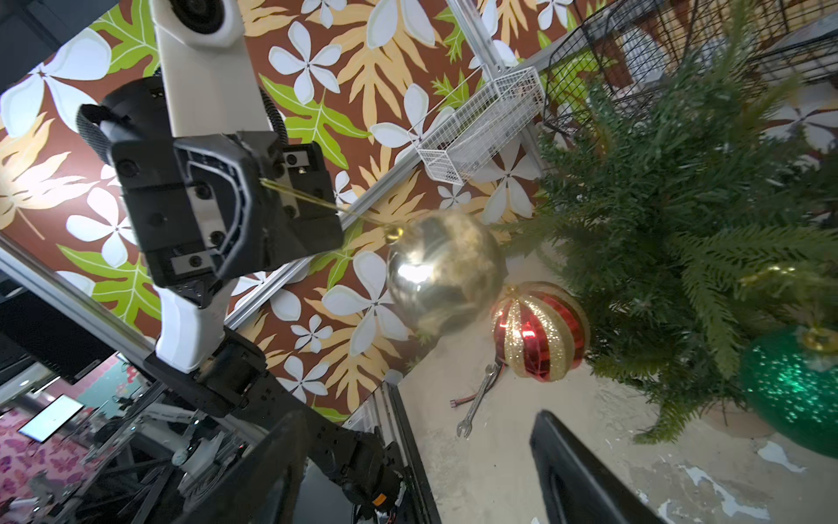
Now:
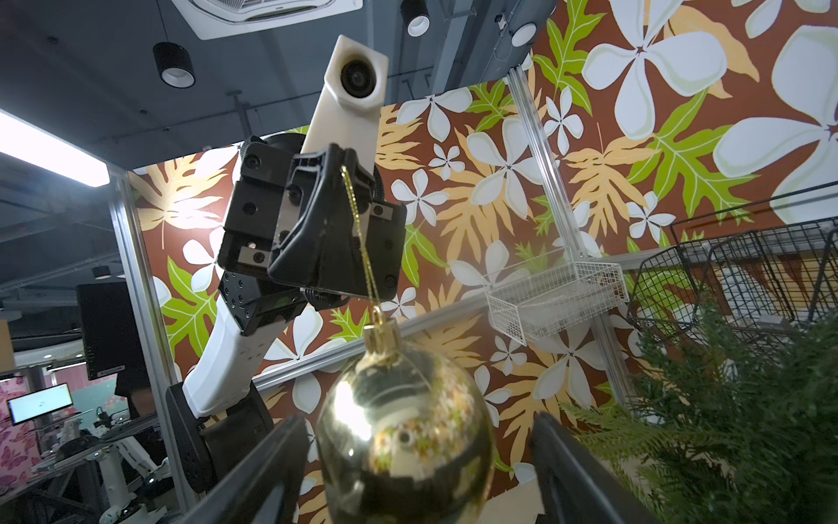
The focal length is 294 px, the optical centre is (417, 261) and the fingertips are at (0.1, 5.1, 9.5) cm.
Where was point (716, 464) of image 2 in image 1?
[601, 224]
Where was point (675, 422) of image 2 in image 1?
[575, 203]
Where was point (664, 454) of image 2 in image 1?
[569, 231]
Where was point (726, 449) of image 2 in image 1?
[605, 210]
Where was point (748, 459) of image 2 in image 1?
[617, 211]
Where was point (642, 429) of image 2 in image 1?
[551, 219]
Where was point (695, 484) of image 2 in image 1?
[589, 244]
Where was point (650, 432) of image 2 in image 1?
[552, 221]
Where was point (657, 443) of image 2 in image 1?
[560, 226]
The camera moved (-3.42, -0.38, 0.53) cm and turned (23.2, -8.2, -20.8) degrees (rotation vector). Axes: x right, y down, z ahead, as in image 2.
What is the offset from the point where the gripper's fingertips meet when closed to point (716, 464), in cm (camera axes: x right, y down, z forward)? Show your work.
Match in image 1: (601, 224)
Lens distortion: small
Without the rotation = (601, 224) rotated by (-23.2, 8.2, 20.8) degrees = (663, 439)
Disparity in x = 663 − 716 = -53 px
Pixels from centre = 663 − 417 = 246 px
Depth = (focal length × move right − pixels from centre × move ahead) / disparity = (294 × (-3.42) − 246 × 0.53) / (-53) = (-1005.48 − 130.38) / (-53) = -1135.86 / (-53) = 21.4 cm
Right of the camera ≈ 21.8 cm
Down from the camera ≈ 13.9 cm
Offset = (right, down, depth) − fingertips = (21.8, 13.9, 21.4) − (0.1, 5.1, 9.5) = (21.7, 8.8, 11.9) cm
Between the fingers? no
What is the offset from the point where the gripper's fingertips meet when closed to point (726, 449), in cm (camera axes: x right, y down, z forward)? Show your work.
Match in image 1: (605, 210)
Lens distortion: small
Without the rotation = (605, 210) rotated by (-23.2, 8.2, 20.8) degrees = (669, 423)
Disparity in x = 669 − 726 = -57 px
Pixels from centre = 669 − 417 = 252 px
Depth = (focal length × move right − pixels from centre × move ahead) / disparity = (294 × (-3.42) − 252 × 0.53) / (-57) = (-1005.48 − 133.56) / (-57) = -1139.04 / (-57) = 20.0 cm
Right of the camera ≈ 21.1 cm
Down from the camera ≈ 12.0 cm
Offset = (right, down, depth) − fingertips = (21.1, 12.0, 20.0) − (0.1, 5.1, 9.5) = (21.0, 6.9, 10.5) cm
Between the fingers? no
